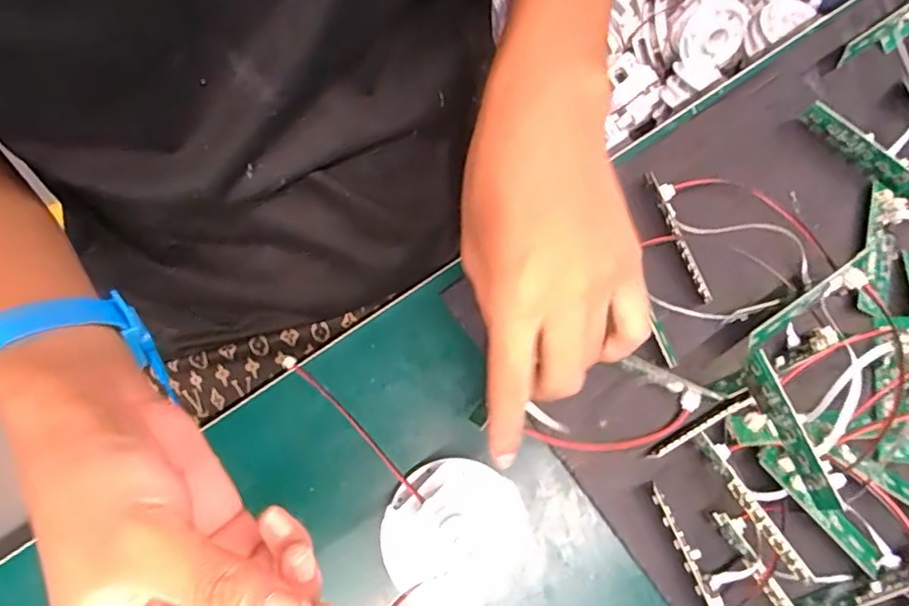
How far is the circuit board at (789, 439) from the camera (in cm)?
29.6
